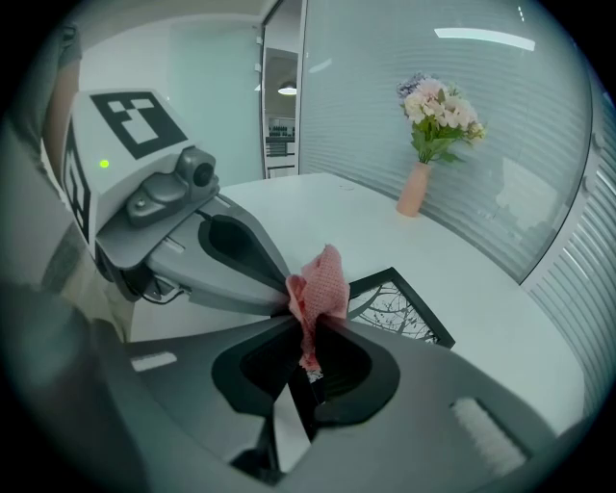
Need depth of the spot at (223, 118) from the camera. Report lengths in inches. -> 39.5 in.
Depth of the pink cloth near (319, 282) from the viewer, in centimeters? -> 10.6 cm.
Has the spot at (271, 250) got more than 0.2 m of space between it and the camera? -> No.
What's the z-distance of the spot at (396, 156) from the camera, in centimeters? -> 36.7 cm.
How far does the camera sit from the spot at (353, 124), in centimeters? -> 43.9 cm.
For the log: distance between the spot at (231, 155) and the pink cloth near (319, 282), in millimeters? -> 1683 mm.
